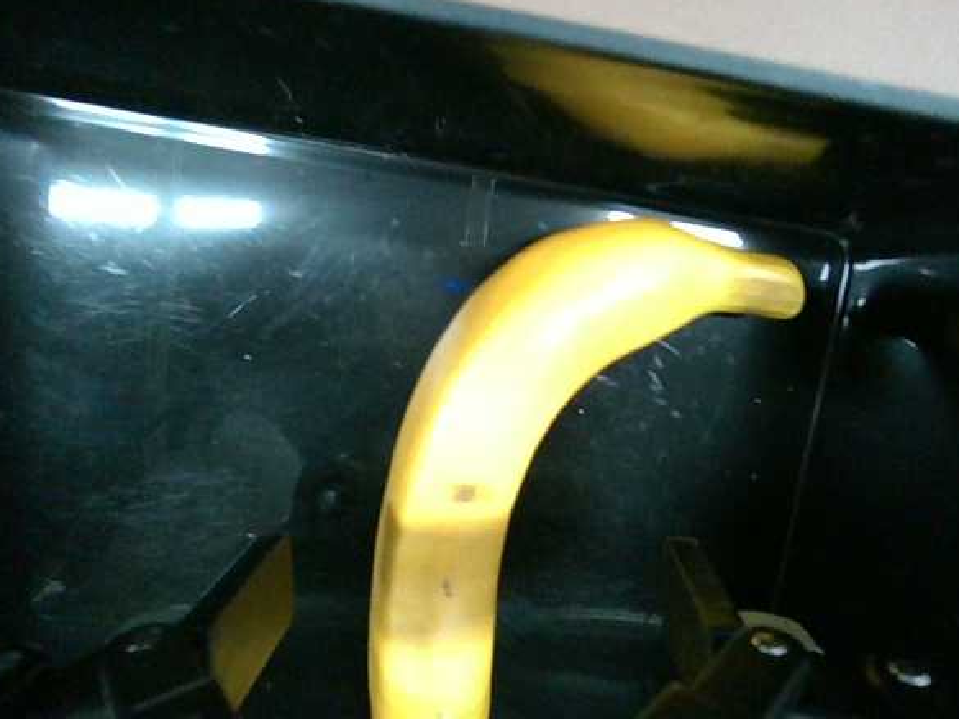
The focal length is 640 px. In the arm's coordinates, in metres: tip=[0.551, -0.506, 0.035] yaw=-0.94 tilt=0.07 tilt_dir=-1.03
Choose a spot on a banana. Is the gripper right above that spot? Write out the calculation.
Banana: at (481, 475)
Where the gripper would land: (476, 572)
Offset right in the picture: about 0.002 m
Offset up in the picture: about 0.027 m
Picture right, in the arm's axes = (cos(yaw), sin(yaw)) = (cos(-0.94), sin(-0.94)) = (0.590, -0.808)
Picture up, in the arm's axes = (-sin(yaw), cos(yaw)) = (0.808, 0.590)
Move = offset right * picture right + offset up * picture up = 0.002 * (0.590, -0.808) + 0.027 * (0.808, 0.590) = (0.023, 0.014) m
Goal = tip + move = (0.551, -0.506) + (0.023, 0.014) = (0.574, -0.492) m
Length of the move = sqrt(0.023^2 + 0.014^2) = 0.027 m
Lined up (within 0.02 m)? 0.027 >= 0.02, so no
